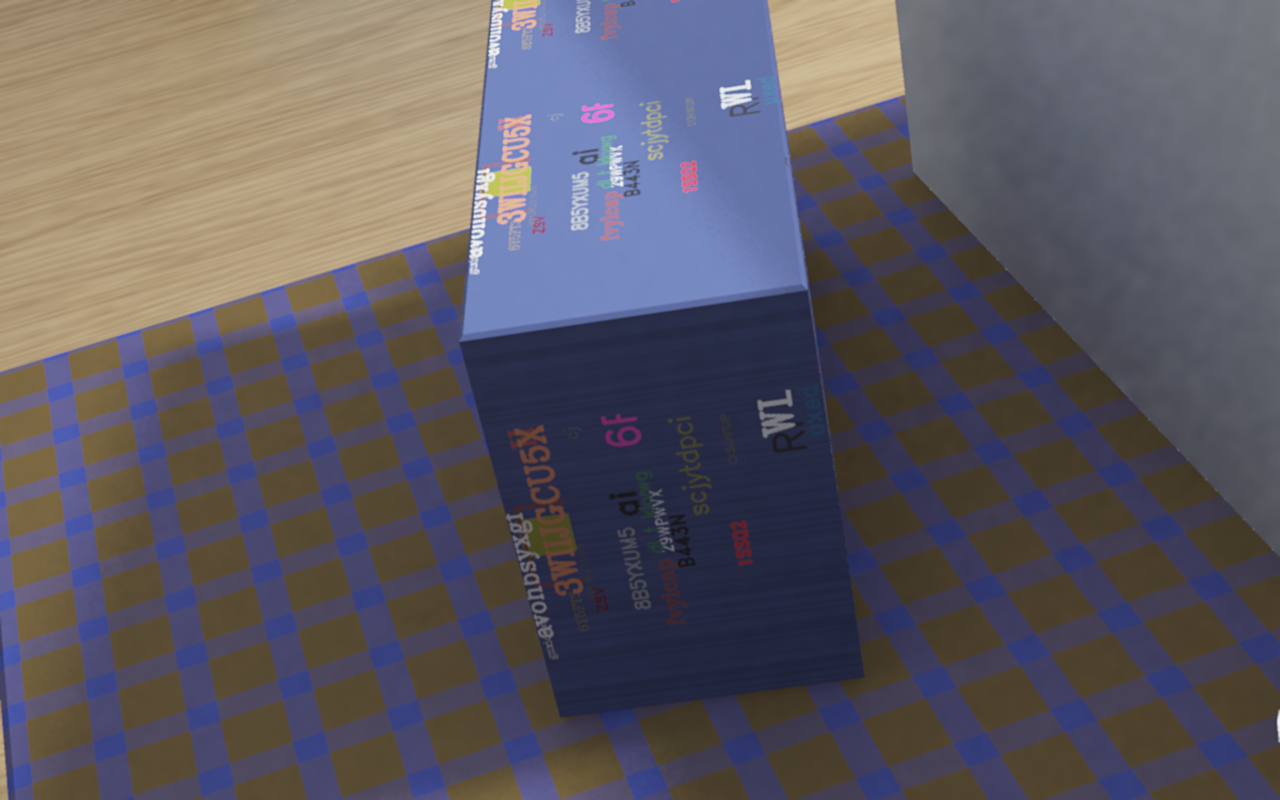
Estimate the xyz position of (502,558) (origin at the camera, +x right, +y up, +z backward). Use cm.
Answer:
(-2.9, -3.3, -44.7)

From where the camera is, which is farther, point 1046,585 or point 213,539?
point 213,539

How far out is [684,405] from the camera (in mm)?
361

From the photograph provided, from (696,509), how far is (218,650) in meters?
0.120

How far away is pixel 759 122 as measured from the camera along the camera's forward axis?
392 millimetres

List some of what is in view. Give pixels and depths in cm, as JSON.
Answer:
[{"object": "box", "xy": [653, 355], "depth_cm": 35.5}]

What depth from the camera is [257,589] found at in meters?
0.452

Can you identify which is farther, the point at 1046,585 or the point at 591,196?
the point at 1046,585

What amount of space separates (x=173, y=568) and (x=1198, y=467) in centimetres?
21.8

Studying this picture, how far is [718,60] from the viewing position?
0.414m

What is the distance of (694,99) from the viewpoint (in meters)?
0.404

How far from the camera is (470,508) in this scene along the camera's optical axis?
18.19 inches

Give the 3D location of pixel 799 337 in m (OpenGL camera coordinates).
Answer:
(0.026, 0.010, -0.353)

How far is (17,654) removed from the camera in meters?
0.448

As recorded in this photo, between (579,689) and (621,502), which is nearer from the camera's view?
(621,502)

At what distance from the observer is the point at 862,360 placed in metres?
0.481

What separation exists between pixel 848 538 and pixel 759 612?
4.9 cm

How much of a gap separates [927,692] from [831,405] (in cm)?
9.2
